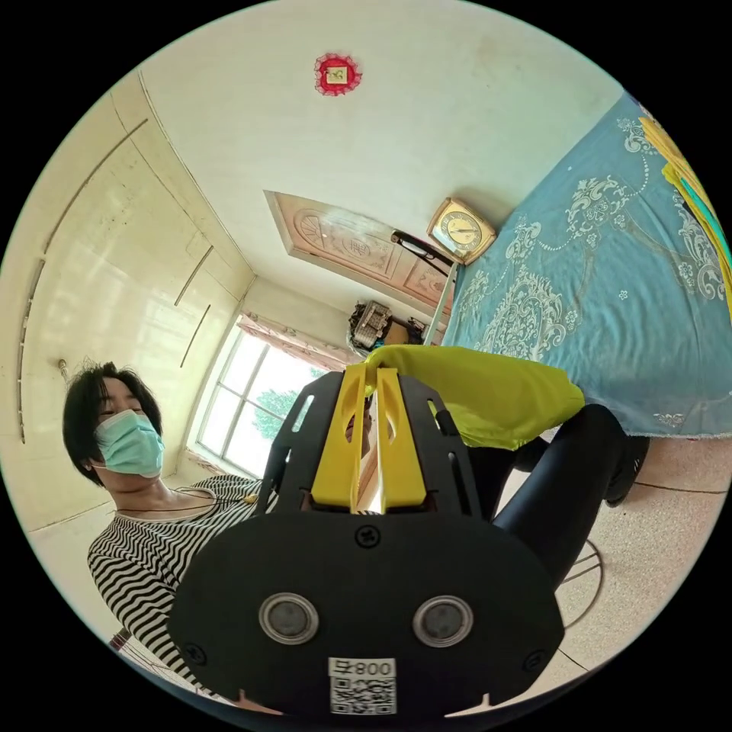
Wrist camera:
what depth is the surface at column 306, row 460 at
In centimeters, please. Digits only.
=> 6.8
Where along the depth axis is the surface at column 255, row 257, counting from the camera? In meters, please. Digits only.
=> 2.400
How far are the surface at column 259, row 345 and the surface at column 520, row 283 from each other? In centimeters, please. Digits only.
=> 338.7
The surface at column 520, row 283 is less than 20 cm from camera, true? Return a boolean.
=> False
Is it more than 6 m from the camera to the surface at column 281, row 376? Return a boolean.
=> False
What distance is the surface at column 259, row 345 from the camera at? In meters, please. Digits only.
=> 3.118
